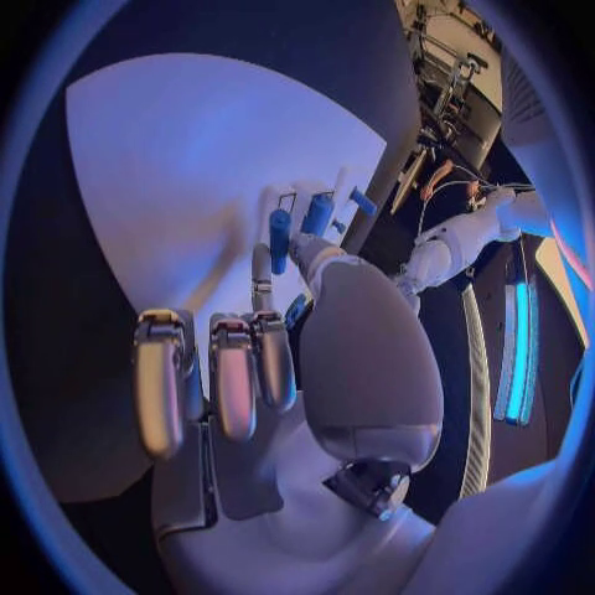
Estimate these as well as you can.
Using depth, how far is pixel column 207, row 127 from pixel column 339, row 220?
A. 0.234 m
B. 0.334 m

A.

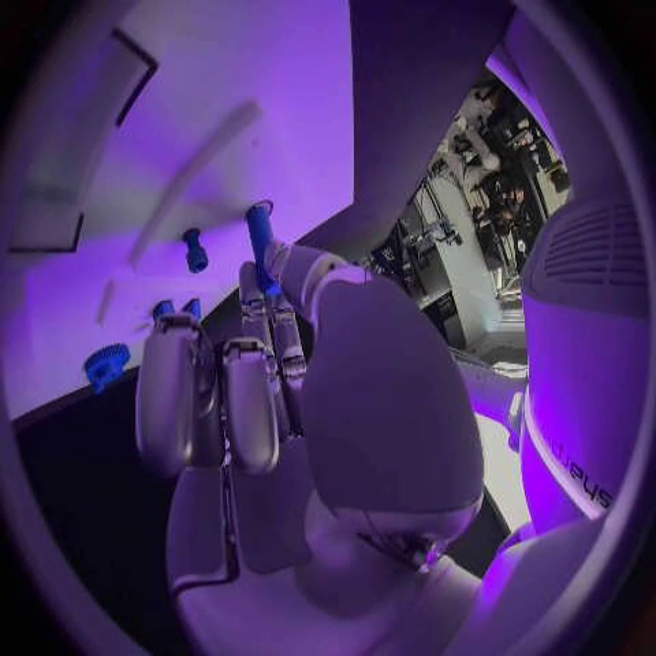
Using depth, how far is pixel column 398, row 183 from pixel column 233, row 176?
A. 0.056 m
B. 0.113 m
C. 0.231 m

C.

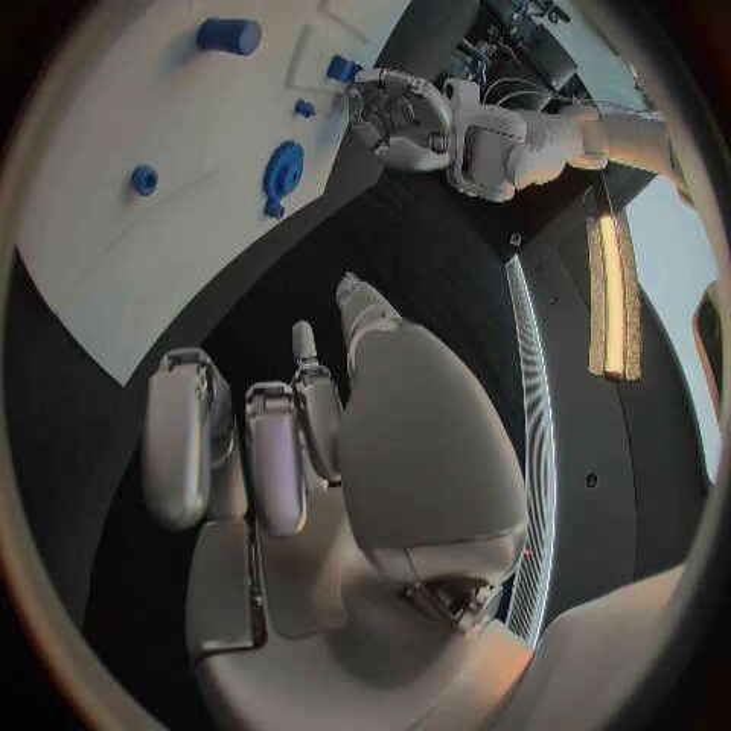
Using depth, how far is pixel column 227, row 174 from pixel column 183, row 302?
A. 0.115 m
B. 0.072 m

A.

